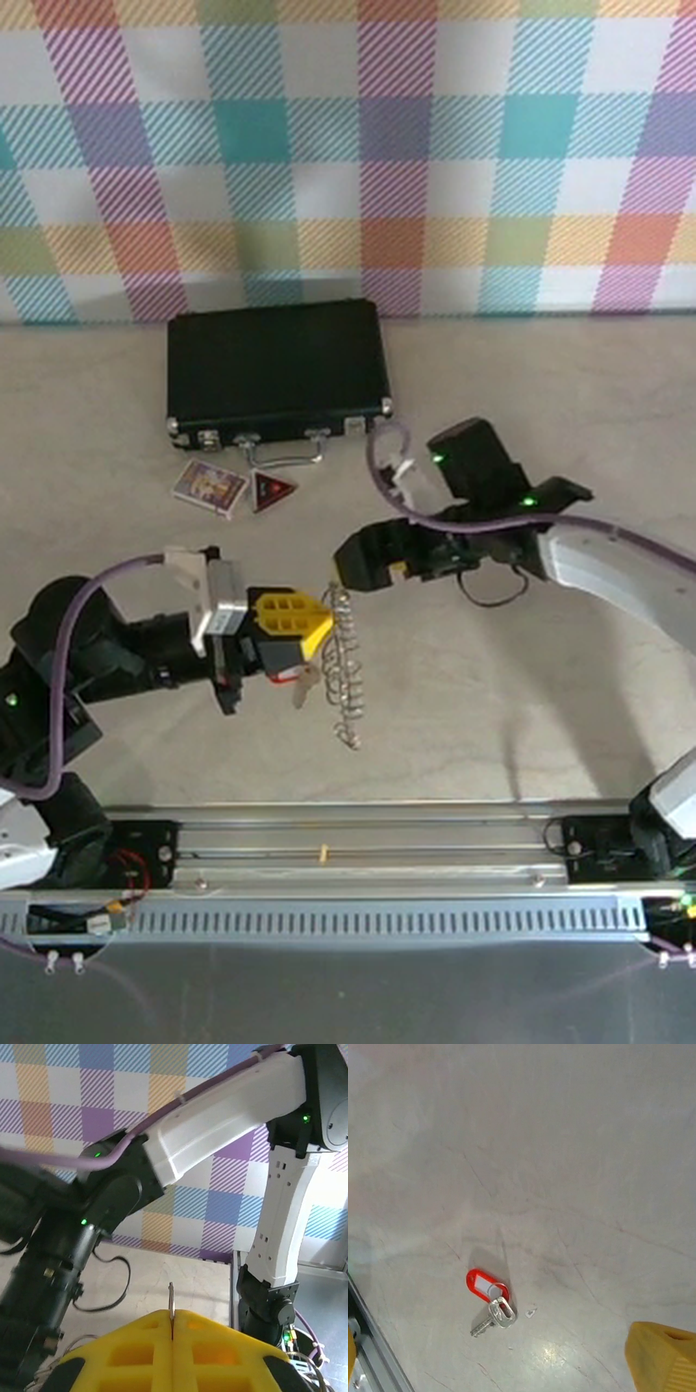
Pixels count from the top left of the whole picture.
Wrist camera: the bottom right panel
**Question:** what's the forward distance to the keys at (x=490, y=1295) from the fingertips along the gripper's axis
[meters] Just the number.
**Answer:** 0.138

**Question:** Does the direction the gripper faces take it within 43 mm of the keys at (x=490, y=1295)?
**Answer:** No.

